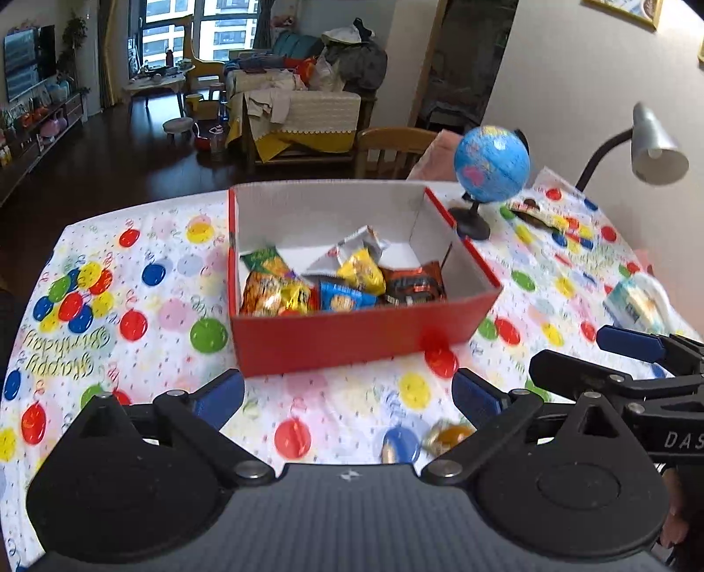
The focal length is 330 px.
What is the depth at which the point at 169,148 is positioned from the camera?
2233mm

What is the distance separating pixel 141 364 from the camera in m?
0.31

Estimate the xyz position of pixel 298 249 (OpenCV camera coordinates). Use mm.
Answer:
(-73, -64, 475)

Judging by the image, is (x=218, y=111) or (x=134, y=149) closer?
(x=134, y=149)

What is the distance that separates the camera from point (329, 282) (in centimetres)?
41.4

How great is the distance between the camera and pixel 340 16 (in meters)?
2.04

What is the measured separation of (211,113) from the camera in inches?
96.19

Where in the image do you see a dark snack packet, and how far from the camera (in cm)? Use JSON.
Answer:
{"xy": [533, 211], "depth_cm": 65.0}

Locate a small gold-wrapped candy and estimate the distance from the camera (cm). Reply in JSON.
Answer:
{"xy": [447, 434], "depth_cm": 29.3}

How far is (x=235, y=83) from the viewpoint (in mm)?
2007

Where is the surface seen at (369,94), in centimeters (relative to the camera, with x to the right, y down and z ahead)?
(13.5, -127.3, 183.6)

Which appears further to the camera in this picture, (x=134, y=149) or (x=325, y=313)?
(x=134, y=149)

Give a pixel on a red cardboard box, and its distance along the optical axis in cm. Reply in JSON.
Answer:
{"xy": [352, 343], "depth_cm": 31.7}

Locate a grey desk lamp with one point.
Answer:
[656, 145]

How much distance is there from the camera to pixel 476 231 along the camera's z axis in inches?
22.73

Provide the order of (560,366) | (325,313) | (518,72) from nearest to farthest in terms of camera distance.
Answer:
(560,366)
(325,313)
(518,72)

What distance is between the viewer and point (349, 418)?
316 mm

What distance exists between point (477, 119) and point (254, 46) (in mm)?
3109

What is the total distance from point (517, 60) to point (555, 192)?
24.92 inches

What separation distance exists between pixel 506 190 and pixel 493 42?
3566mm

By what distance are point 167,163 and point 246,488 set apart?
261.1 centimetres

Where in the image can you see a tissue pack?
(634, 304)

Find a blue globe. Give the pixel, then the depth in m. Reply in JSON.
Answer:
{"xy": [491, 165], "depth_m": 0.455}
